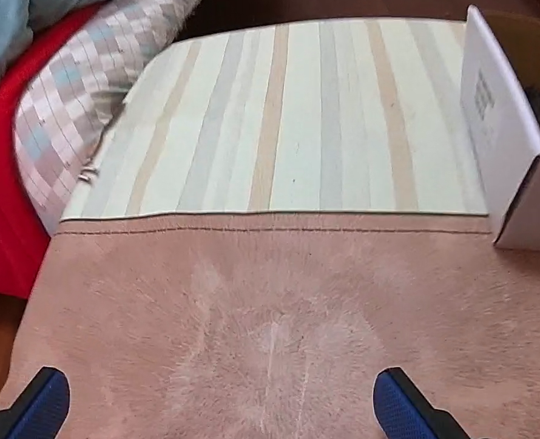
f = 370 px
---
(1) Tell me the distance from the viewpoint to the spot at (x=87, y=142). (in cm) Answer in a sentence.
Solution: The range from the camera to the spot at (x=87, y=142) is 31.9 centimeters.
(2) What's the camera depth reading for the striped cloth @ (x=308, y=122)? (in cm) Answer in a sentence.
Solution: The estimated depth of the striped cloth @ (x=308, y=122) from the camera is 24.3 centimeters.
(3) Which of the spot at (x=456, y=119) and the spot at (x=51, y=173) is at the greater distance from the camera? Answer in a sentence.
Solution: Between the spot at (x=456, y=119) and the spot at (x=51, y=173), the object deeper in the scene is the spot at (x=51, y=173).
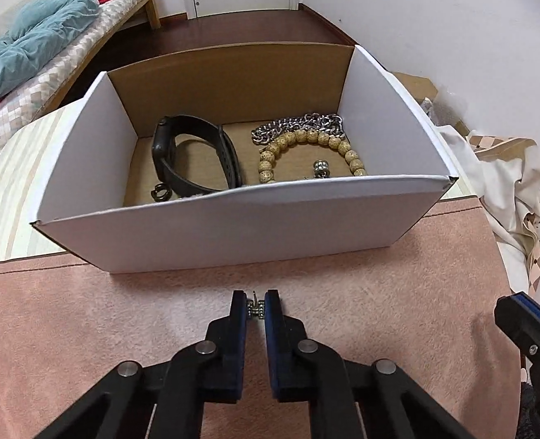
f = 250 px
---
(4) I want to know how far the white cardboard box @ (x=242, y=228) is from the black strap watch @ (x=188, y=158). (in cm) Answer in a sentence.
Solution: The 3D distance between the white cardboard box @ (x=242, y=228) and the black strap watch @ (x=188, y=158) comes to 10.3 centimeters.
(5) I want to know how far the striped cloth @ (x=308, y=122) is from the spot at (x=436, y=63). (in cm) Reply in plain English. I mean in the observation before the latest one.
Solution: Straight-line distance, the striped cloth @ (x=308, y=122) to the spot at (x=436, y=63): 12.5 centimeters.
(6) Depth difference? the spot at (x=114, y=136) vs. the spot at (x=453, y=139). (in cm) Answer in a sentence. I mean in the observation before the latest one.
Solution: The extra depth of the spot at (x=114, y=136) over the spot at (x=453, y=139) is 7.2 centimeters.
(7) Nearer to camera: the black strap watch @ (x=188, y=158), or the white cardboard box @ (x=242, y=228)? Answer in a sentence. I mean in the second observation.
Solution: From the camera's viewpoint, the closer of the black strap watch @ (x=188, y=158) and the white cardboard box @ (x=242, y=228) is the white cardboard box.
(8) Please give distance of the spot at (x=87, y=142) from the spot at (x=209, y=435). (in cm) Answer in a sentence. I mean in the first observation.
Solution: Going straight from the spot at (x=87, y=142) to the spot at (x=209, y=435) covers 28.5 centimeters.
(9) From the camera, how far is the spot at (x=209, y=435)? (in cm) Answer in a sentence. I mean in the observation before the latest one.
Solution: The camera depth at the spot at (x=209, y=435) is 14.7 centimeters.
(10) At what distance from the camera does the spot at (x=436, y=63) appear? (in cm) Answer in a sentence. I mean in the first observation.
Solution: From where the picture was taken, the spot at (x=436, y=63) is about 25.7 centimeters away.
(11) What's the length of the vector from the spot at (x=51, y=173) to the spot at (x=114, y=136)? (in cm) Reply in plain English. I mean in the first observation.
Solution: Straight-line distance, the spot at (x=51, y=173) to the spot at (x=114, y=136): 9.0 centimeters.
